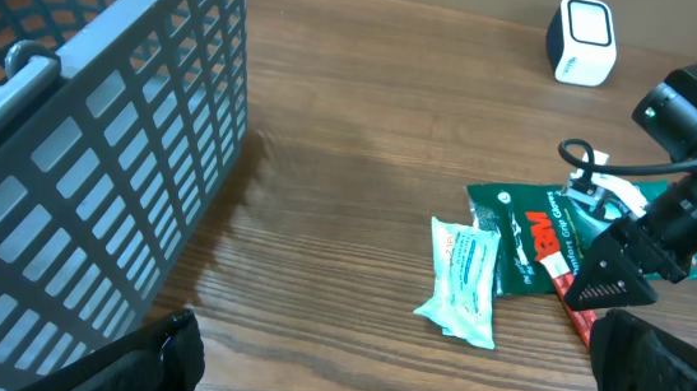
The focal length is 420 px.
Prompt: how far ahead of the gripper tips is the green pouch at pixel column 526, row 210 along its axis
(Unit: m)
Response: 0.357 meters.

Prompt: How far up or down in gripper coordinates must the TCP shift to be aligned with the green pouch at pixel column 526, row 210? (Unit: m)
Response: You'd move 0.172 meters down.

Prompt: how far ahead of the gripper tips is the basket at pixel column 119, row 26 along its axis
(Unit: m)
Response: 0.152 meters.

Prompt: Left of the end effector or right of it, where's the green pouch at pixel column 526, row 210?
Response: The green pouch at pixel column 526, row 210? right.

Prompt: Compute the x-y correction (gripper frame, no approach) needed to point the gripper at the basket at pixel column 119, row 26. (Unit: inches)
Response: Go 5.7 inches to the left and 2.1 inches up.

